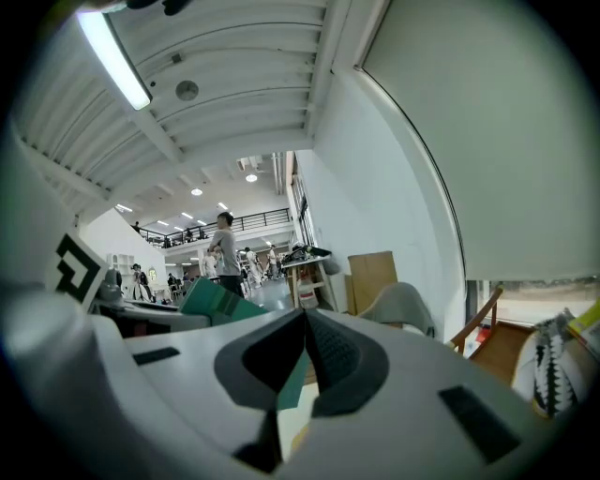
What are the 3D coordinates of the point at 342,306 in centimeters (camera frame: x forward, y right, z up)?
(162.9, 47.7, -81.7)

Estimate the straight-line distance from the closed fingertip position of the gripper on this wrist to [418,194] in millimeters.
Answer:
780

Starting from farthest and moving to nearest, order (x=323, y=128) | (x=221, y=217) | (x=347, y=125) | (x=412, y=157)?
(x=221, y=217) → (x=323, y=128) → (x=347, y=125) → (x=412, y=157)

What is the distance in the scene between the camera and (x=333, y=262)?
83.22 inches

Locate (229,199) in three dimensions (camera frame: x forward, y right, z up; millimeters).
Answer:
(5249, -3047, 1671)

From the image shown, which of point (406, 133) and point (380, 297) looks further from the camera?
point (380, 297)

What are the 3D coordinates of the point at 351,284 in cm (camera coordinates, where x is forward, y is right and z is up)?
(149.1, 52.2, -49.3)

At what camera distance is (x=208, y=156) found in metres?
1.557

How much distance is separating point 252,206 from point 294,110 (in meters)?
4.466

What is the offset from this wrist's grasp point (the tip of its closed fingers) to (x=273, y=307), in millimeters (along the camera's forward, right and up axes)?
(2367, -571, -1219)

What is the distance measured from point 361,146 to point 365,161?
12.5cm

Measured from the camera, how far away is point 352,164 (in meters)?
1.097

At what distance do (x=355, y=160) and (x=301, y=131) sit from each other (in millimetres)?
1267

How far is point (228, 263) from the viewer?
5.105ft

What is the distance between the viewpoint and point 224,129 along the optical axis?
1434mm

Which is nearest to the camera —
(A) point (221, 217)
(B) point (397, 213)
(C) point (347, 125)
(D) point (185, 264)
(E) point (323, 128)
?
(B) point (397, 213)

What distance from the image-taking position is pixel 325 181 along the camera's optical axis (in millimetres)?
1779

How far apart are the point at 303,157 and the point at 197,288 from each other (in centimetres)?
299.4

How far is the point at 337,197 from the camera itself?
5.001 feet

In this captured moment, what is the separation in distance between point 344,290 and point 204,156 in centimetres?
257.8

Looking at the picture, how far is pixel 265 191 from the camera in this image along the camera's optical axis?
18.259 feet

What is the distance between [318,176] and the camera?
2023 mm

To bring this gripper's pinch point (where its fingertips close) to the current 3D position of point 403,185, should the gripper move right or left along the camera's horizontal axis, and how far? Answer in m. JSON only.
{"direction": "right", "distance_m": 0.549}

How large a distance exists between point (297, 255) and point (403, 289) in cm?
152.6

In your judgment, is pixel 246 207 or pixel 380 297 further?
pixel 246 207

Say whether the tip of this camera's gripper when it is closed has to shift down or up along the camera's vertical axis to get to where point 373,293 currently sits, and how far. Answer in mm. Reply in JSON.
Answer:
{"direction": "down", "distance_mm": 400}
